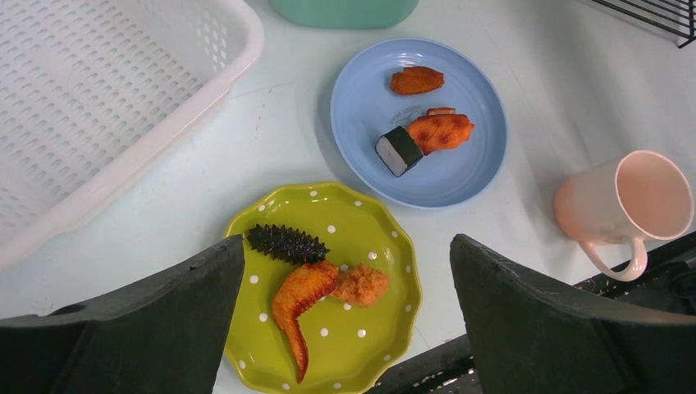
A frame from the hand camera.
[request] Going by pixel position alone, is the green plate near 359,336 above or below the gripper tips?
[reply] below
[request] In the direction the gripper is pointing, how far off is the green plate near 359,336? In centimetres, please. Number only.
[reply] 3
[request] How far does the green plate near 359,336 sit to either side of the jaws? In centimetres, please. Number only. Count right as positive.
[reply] +1
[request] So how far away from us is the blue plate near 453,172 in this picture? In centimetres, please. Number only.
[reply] 39
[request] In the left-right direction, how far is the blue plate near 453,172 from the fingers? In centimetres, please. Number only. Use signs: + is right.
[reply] +12
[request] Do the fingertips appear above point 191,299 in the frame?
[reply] yes
